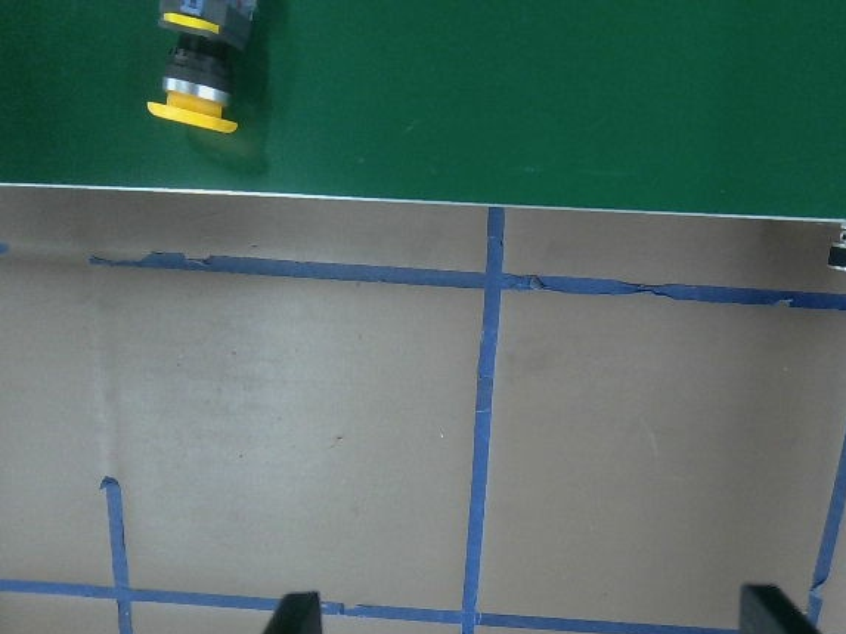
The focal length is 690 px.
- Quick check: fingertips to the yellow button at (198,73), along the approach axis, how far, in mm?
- Roughly 175 mm ahead of the tips.
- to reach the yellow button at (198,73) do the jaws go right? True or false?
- False.
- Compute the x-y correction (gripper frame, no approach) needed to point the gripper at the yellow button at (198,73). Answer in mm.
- Move 140 mm left and 169 mm up.
